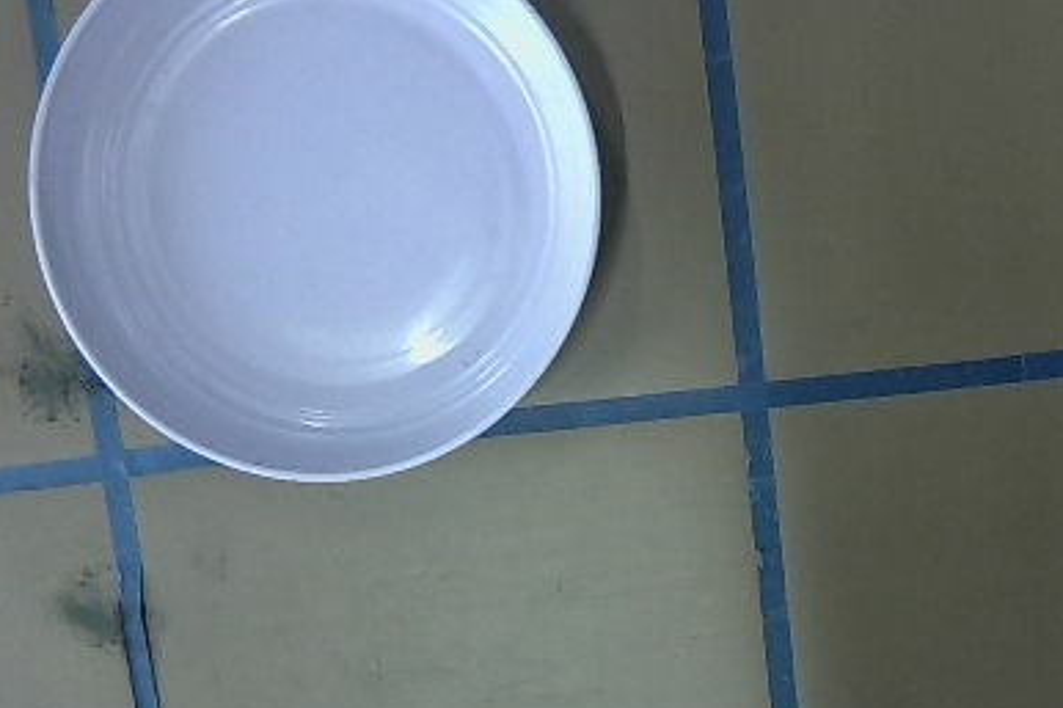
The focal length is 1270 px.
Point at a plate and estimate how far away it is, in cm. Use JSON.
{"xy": [315, 166], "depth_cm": 46.1}
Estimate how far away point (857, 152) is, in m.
0.458
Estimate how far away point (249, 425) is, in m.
0.460
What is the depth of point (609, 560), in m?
0.475
